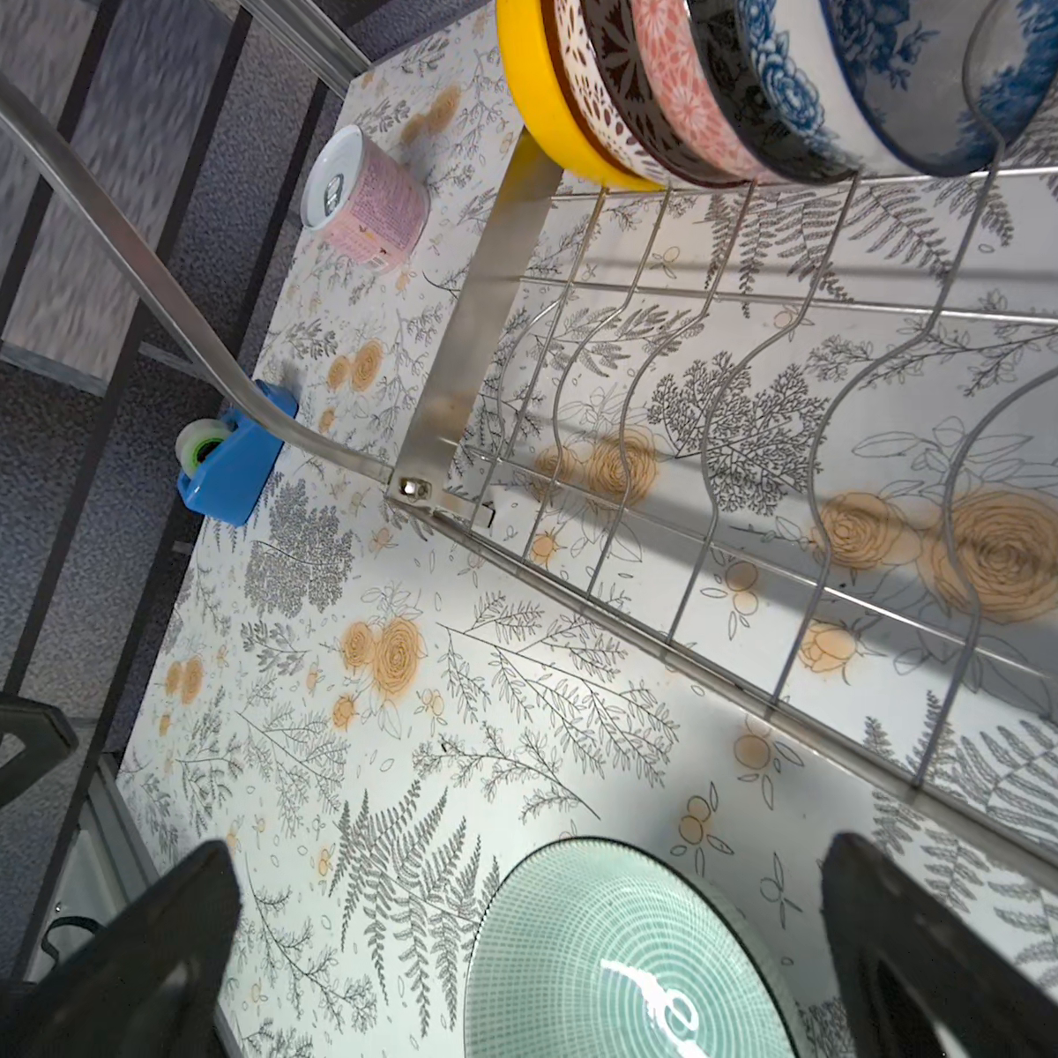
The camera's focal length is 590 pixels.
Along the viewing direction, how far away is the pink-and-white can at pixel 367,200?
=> The camera sees the pink-and-white can at pixel 367,200 at a depth of 0.417 meters.
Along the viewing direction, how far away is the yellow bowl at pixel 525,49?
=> The camera sees the yellow bowl at pixel 525,49 at a depth of 0.212 meters.
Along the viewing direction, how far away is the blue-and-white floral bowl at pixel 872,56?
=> The camera sees the blue-and-white floral bowl at pixel 872,56 at a depth of 0.202 meters.
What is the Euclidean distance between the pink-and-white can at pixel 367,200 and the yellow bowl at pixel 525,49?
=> The pink-and-white can at pixel 367,200 and the yellow bowl at pixel 525,49 are 0.240 meters apart.
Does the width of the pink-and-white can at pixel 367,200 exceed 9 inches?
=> No.
